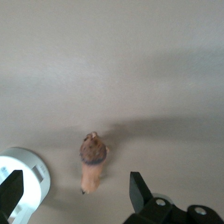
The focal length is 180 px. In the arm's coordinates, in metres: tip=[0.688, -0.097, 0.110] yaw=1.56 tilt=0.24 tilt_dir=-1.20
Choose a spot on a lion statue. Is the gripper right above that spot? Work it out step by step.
Lion statue: at (93, 161)
Going straight down, the gripper lands at: (89, 157)
Gap right in the picture ≈ 0.003 m
Gap up in the picture ≈ -0.005 m
Picture right, in the arm's axes = (cos(yaw), sin(yaw)) = (cos(1.56), sin(1.56)) = (0.011, 1.000)
Picture up, in the arm's axes = (-sin(yaw), cos(yaw)) = (-1.000, 0.011)
Move = gap right × picture right + gap up × picture up = 0.003 × (0.011, 1.000) + (-0.005) × (-1.000, 0.011) = (0.005, 0.003) m
Goal = tip + move = (0.688, -0.097) + (0.005, 0.003) = (0.693, -0.094) m
Length of the move = √(0.005² + 0.003²) = 0.006 m
Lined up (within 0.02 m)? 0.006 < 0.02, so yes
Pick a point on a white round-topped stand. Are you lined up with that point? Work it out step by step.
White round-topped stand: at (31, 185)
Going straight down, the gripper lands at: (89, 157)
Gap right in the picture ≈ -0.106 m
Gap up in the picture ≈ -0.074 m
Picture right, in the arm's axes = (cos(yaw), sin(yaw)) = (cos(1.56), sin(1.56)) = (0.011, 1.000)
Picture up, in the arm's axes = (-sin(yaw), cos(yaw)) = (-1.000, 0.011)
Move = gap right × picture right + gap up × picture up = -0.106 × (0.011, 1.000) + (-0.074) × (-1.000, 0.011) = (0.073, -0.107) m
Goal = tip + move = (0.688, -0.097) + (0.073, -0.107) = (0.761, -0.204) m
Length of the move = √(0.073² + (-0.107)²) = 0.130 m
Lined up (within 0.02 m)? 0.130 ≥ 0.02, so no
